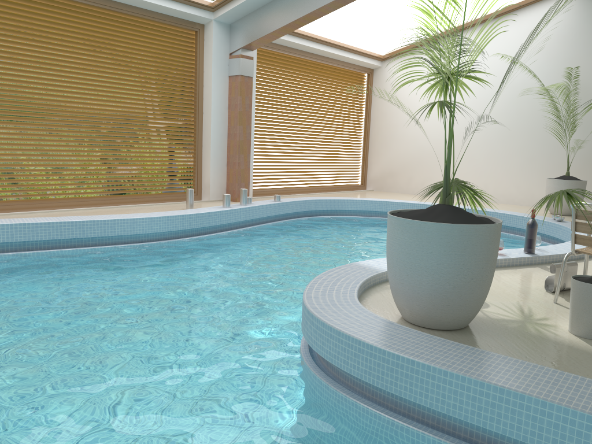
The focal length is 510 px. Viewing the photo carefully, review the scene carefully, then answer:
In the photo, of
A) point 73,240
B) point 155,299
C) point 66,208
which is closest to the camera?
point 155,299

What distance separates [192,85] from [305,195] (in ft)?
10.9

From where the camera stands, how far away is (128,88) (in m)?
8.05

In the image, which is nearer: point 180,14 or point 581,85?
point 180,14

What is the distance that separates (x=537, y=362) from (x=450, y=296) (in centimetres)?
53

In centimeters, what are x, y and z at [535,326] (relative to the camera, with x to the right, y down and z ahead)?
(145, 64, 311)

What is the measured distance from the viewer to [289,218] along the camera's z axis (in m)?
9.12

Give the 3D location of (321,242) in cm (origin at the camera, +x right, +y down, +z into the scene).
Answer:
(34, 28, 699)

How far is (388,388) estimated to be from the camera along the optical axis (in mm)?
2457

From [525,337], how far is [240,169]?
265 inches

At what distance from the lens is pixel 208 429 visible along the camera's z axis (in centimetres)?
231

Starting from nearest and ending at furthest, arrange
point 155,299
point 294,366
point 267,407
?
point 267,407
point 294,366
point 155,299

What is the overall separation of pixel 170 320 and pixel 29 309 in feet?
3.53

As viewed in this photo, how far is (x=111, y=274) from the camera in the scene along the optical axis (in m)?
4.88

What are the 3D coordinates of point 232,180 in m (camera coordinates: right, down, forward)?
(-1.14, -0.75, 9.14)

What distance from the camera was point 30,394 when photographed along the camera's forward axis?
2.55 m

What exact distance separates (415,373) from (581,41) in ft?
32.1

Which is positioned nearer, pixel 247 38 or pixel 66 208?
pixel 66 208

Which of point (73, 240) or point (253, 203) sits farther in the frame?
point (253, 203)

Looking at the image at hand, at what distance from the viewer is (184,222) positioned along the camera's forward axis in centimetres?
676

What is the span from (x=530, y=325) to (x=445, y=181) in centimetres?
103

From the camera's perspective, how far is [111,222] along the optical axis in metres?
6.09

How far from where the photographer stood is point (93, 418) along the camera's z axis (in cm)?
236
